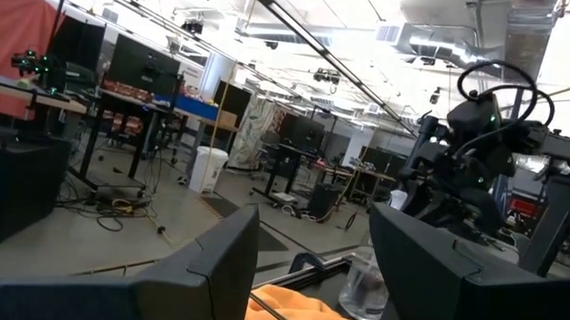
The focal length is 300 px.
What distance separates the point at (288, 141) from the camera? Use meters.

Looks like 4.51 meters.

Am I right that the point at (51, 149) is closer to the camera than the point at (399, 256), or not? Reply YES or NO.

NO.

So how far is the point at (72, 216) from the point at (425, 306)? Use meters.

Around 2.81 meters, point to point.

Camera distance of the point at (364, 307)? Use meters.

The point at (364, 307) sits about 0.55 meters away.

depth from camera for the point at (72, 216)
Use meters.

Looks like 2.28 meters.

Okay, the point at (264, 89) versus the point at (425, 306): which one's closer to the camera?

The point at (425, 306), it seems.

